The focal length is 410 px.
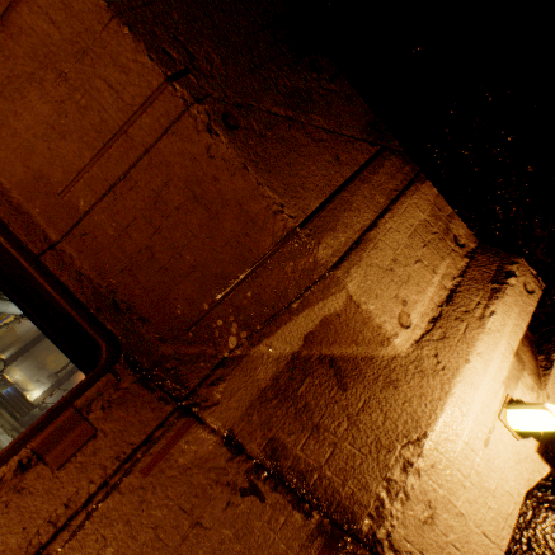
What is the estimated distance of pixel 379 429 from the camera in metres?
1.51

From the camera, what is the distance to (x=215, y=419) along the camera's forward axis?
1.57 meters

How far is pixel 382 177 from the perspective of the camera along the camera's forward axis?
1981 millimetres

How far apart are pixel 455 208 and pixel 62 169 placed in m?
1.93

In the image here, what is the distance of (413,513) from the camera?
1.36 m

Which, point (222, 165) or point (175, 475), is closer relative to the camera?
point (175, 475)

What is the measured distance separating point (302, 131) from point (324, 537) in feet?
5.19

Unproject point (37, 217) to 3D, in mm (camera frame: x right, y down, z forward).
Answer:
(-1035, -256, 1733)

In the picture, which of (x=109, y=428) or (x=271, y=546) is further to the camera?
(x=109, y=428)

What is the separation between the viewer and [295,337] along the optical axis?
175 cm

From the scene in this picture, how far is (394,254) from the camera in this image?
1864 mm

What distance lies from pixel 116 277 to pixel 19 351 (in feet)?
107

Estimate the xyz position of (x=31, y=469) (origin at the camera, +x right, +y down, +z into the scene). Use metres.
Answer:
(-0.91, 0.71, 1.46)

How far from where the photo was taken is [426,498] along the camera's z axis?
4.60ft

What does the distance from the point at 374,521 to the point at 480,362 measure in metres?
0.81

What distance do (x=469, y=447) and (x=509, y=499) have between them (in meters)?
0.27

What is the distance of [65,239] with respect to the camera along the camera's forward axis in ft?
5.71

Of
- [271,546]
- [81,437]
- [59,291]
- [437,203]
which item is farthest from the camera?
[437,203]

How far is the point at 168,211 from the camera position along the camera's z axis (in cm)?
169

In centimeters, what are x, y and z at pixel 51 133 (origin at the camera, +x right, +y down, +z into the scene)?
(-93, -59, 166)

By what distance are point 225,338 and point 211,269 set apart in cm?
31

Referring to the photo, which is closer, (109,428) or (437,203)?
(109,428)

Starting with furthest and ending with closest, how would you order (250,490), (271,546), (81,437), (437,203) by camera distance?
(437,203)
(81,437)
(250,490)
(271,546)
